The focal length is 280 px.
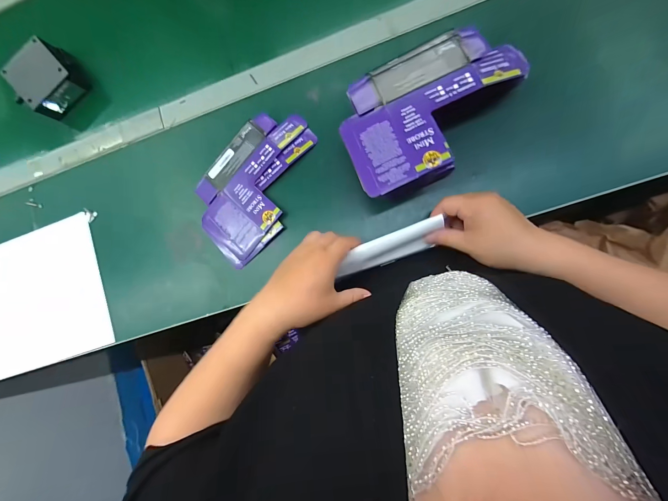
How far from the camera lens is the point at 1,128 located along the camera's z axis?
2.310ft

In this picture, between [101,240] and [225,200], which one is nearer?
[225,200]

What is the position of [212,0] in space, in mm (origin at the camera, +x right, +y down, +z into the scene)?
(-283, -585, 656)

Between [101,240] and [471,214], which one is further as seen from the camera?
[101,240]

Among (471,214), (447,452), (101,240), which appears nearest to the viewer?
(447,452)

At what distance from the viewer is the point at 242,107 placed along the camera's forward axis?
0.42m

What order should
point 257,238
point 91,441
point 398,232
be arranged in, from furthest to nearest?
point 91,441, point 257,238, point 398,232

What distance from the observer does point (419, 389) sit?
19.1 centimetres

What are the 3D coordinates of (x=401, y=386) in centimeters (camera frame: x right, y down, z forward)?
(4.7, 9.3, 19.3)

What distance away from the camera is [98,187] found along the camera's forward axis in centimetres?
45.0

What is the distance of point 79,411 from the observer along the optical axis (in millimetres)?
1047

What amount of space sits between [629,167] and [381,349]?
20.74 inches

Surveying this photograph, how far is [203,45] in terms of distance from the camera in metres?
0.70

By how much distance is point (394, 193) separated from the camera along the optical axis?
37.8 centimetres

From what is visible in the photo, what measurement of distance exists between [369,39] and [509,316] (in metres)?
0.41

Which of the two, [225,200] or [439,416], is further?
[225,200]

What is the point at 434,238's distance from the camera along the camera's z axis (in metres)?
0.34

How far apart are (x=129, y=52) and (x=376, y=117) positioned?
1.987 feet

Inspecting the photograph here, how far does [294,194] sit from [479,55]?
0.27m

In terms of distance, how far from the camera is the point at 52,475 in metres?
0.98

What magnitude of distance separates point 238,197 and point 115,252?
0.23m

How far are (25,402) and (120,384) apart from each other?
0.27m

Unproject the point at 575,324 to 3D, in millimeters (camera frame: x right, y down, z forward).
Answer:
(228, 70, 265)
